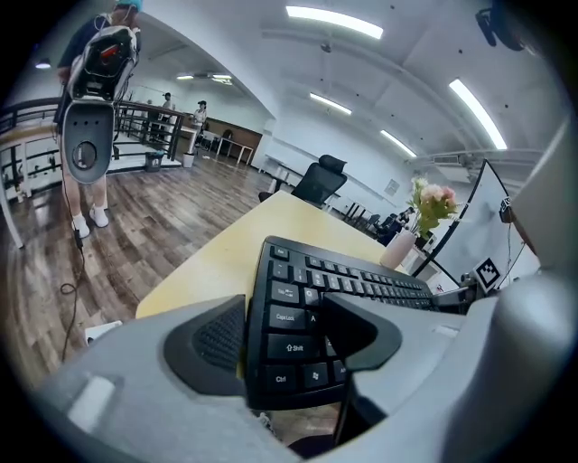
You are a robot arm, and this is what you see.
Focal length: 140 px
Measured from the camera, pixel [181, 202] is 1.34 m away.
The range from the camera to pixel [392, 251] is 0.34 m.
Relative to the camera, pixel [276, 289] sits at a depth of 0.10 m.
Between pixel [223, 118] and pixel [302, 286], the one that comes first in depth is pixel [302, 286].
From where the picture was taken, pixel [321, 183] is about 1.47 m away.
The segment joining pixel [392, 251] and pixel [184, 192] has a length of 2.17 m.
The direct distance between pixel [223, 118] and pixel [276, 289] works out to 6.90 m.
